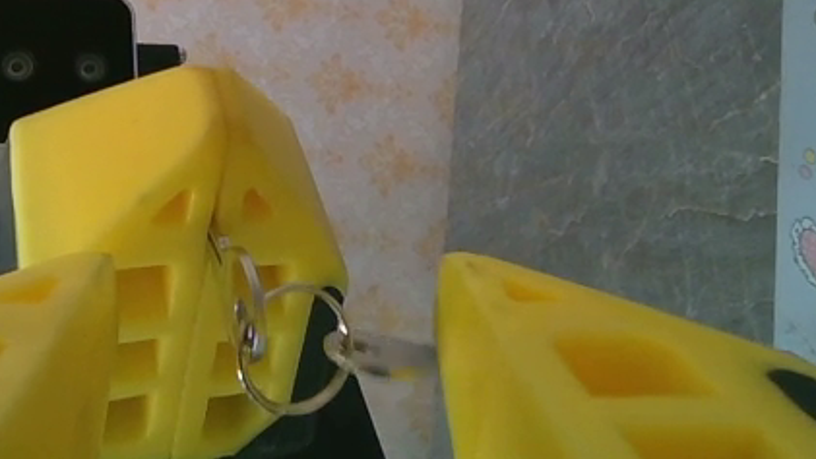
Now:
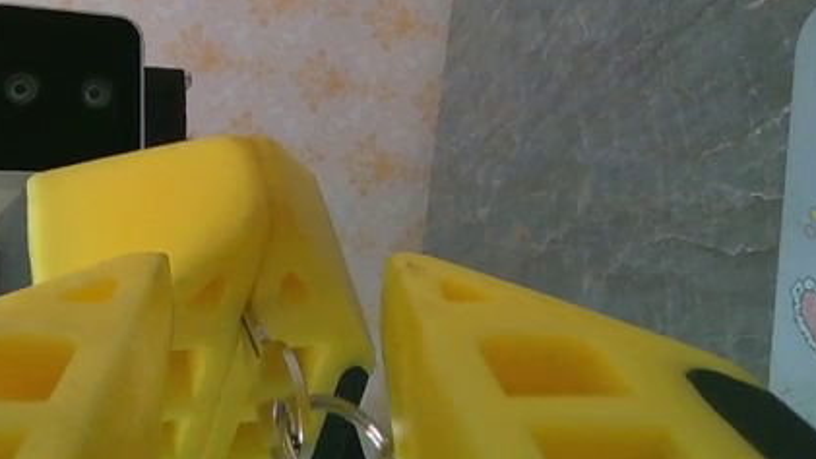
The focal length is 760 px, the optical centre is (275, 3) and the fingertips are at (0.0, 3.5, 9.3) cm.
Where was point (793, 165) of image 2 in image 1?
[786, 111]
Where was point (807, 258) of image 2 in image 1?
[803, 198]
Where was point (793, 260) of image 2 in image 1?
[791, 202]
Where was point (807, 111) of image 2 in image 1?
[796, 57]
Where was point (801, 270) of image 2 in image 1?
[798, 210]
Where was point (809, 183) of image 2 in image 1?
[801, 126]
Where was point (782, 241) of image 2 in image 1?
[779, 185]
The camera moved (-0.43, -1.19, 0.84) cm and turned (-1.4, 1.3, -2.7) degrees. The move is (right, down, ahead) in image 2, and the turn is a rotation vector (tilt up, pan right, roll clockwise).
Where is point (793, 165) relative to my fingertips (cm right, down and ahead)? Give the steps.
In image 1: (786, 111)
Lens distortion: small
Corrected for the turn = (786, 111) rotated by (1.4, -1.3, 2.7) degrees = (755, 114)
Parallax in y = 114 - 165 = -51 px
Pixels from centre = 114 - 3 = 111 px
Depth = (focal length × move down - pixels from centre × move ahead) / parallax = (760 × (-1.19) - 111 × 0.84) / (-51) = (-904.4 - 93.24) / (-51) = -997.64 / (-51) = 19.6 cm
Right of the camera ≈ 13.6 cm
Down from the camera ≈ 4.2 cm
From the fingertips = (right, down, depth) - fingertips = (13.6, 4.2, 19.6) - (0.0, 3.5, 9.3) = (13.6, 0.7, 10.3) cm
Between the fingers? no
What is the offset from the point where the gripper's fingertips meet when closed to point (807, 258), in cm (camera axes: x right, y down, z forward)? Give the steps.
In image 1: (803, 198)
Lens distortion: small
Corrected for the turn = (803, 198) rotated by (1.4, -1.3, 2.7) degrees = (766, 199)
Parallax in y = 199 - 258 = -59 px
Pixels from centre = 199 - 3 = 196 px
Depth = (focal length × move down - pixels from centre × move ahead) / parallax = (760 × (-1.19) - 196 × 0.84) / (-59) = (-904.4 - 164.64) / (-59) = -1069.04 / (-59) = 18.1 cm
Right of the camera ≈ 12.8 cm
Down from the camera ≈ 6.2 cm
From the fingertips = (right, down, depth) - fingertips = (12.8, 6.2, 18.1) - (0.0, 3.5, 9.3) = (12.8, 2.7, 8.8) cm
Between the fingers? no
